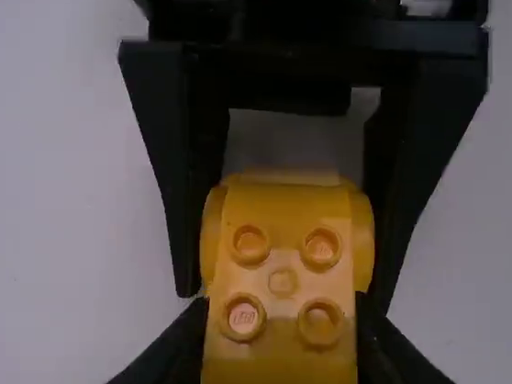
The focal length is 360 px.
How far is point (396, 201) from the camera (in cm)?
10.0
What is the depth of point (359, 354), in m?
0.078
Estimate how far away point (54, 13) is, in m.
0.207
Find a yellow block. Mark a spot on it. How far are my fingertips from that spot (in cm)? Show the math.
Where the fingertips would meet: pixel (279, 313), depth ~ 9.5 cm
Yellow block: pixel (286, 239), depth ~ 8.8 cm
Forward = object depth - fingertip depth = 8.8 - 9.5 = -0.7 cm
Right of the fingertips ~ 0.2 cm
Down from the fingertips ~ -2.1 cm
Total distance = sqrt(forward**2 + right**2 + down**2) = sqrt((-0.7)**2 + 0.2**2 + (-2.1)**2) = 2.2 cm
